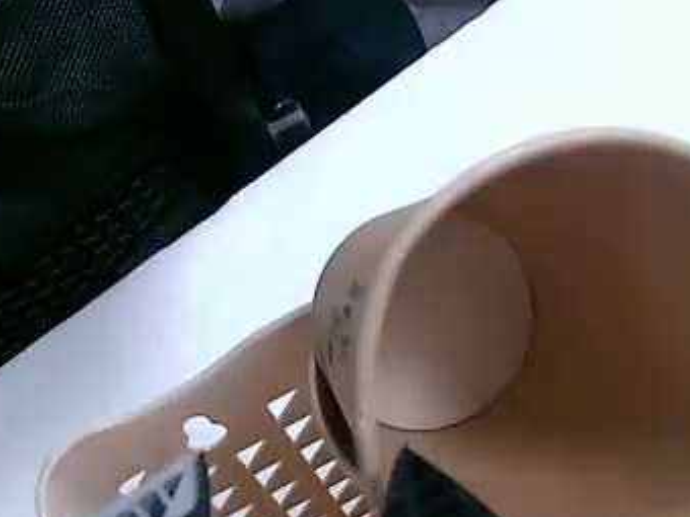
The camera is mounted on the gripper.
A straight line from pixel (285, 351) to the basket near (100, 473) would be 57 millimetres long.
Pixel (285, 351) is at a depth of 235 millimetres.
The estimated depth of the basket near (100, 473) from the camera is 230 millimetres.
Of the two, pixel (84, 256) and pixel (244, 416), the farther is pixel (84, 256).
The depth at pixel (285, 173) is 405 millimetres.
Pixel (171, 305) is at a depth of 385 millimetres.
Of pixel (100, 88) and pixel (360, 181), the one sitting further away is pixel (100, 88).
The straight-line distance between pixel (360, 181) and pixel (100, 88) is 158 millimetres.
